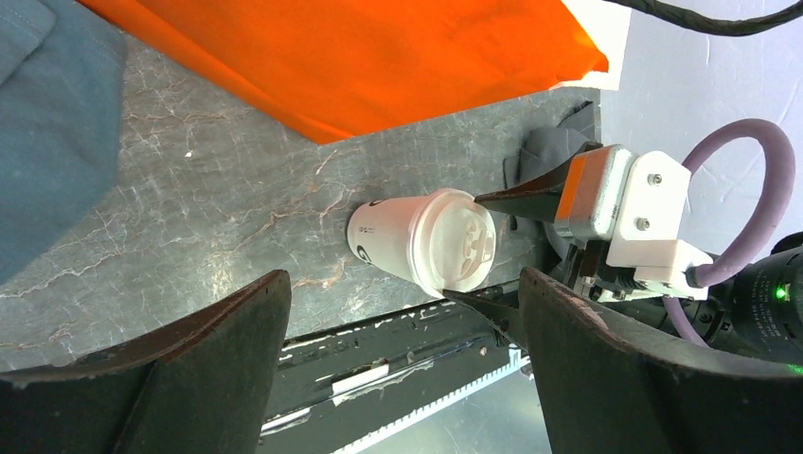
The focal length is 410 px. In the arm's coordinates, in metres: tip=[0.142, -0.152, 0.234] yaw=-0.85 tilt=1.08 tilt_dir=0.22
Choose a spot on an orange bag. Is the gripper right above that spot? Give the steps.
Orange bag: at (349, 66)
Going straight down, the gripper lands at: (211, 253)
Gap right in the image ≈ 0.031 m
Gap up in the image ≈ 0.109 m
Image right, in the arm's axes = (cos(yaw), sin(yaw)) = (cos(-0.85), sin(-0.85)) = (0.660, -0.751)
Image up, in the arm's axes = (-sin(yaw), cos(yaw)) = (0.751, 0.660)
Move = gap right × image right + gap up × image up = 0.031 × (0.660, -0.751) + 0.109 × (0.751, 0.660) = (0.102, 0.049) m
Goal = tip + move = (0.142, -0.152) + (0.102, 0.049) = (0.244, -0.103) m
Distance to move = √(0.102² + 0.049²) = 0.113 m
Lined up (within 0.02 m)? 0.113 ≥ 0.02, so no
